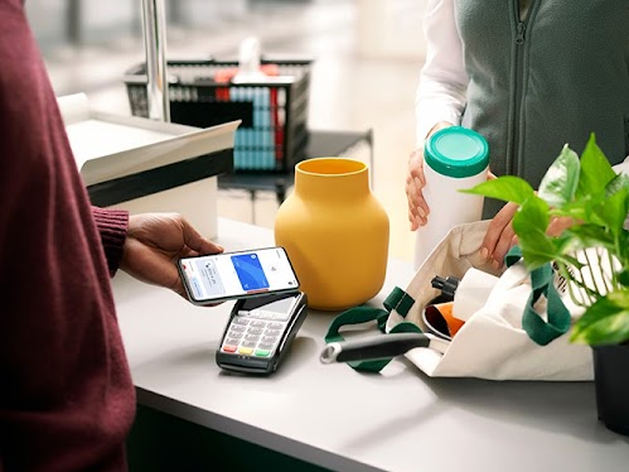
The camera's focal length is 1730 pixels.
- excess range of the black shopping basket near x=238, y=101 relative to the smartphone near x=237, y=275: 4.2 ft
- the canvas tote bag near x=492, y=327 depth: 6.6 ft
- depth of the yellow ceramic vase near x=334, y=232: 7.3 ft
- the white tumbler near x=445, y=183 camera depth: 7.5 ft
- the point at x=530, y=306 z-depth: 6.5 ft
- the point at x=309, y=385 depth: 6.7 ft
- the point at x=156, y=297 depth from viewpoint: 7.7 ft
